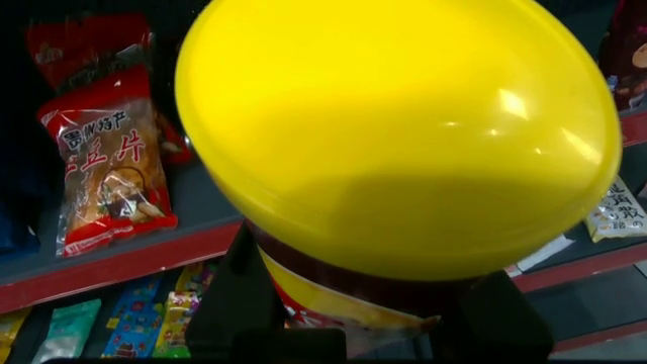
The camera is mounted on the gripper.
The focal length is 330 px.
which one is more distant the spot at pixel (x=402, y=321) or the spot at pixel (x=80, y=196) spot at pixel (x=80, y=196)
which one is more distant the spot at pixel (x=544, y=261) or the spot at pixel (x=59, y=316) spot at pixel (x=59, y=316)
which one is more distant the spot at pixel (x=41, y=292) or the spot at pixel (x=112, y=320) spot at pixel (x=112, y=320)
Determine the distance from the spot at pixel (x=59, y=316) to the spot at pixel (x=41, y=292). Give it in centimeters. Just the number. 58.2
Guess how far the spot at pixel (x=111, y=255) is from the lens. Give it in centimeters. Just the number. 45.6
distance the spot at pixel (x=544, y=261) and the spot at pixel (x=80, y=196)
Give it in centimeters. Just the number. 89.5
